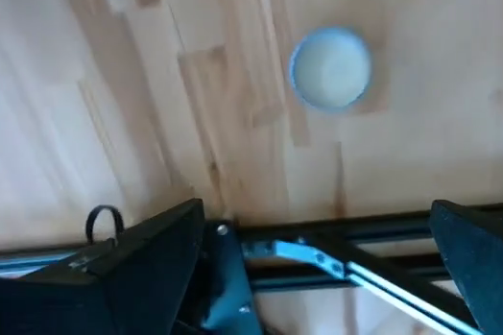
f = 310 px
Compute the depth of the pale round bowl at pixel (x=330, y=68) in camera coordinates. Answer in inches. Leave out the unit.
9.3

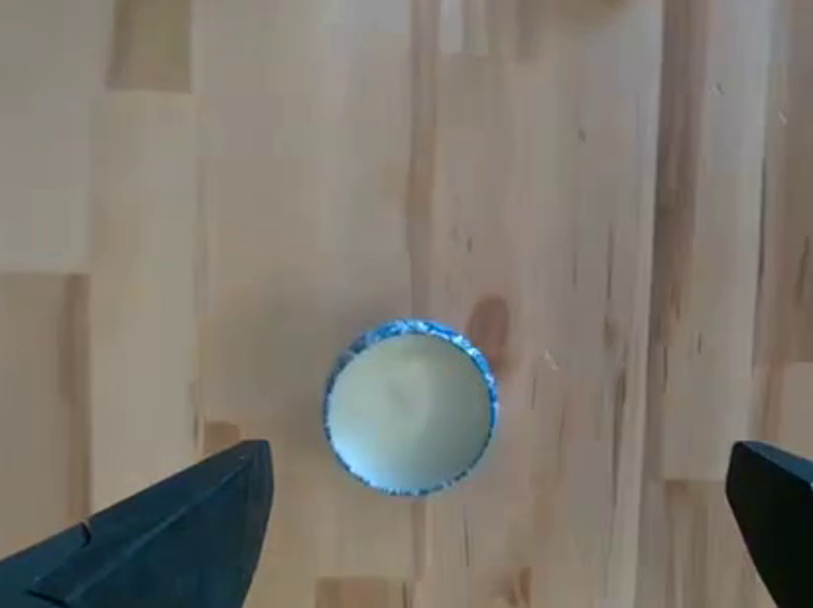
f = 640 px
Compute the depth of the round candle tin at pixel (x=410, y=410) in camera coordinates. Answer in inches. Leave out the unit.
9.0

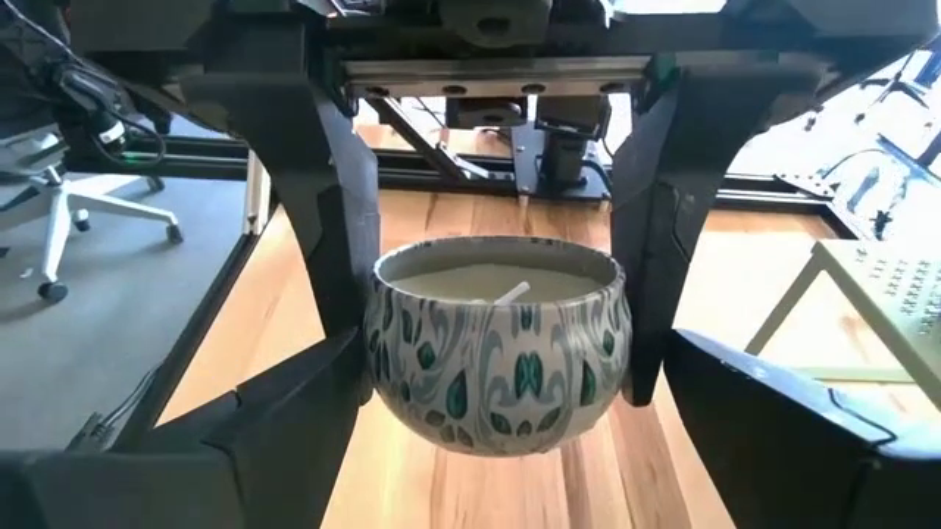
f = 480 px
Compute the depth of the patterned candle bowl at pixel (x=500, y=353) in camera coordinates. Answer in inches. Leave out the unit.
3.4

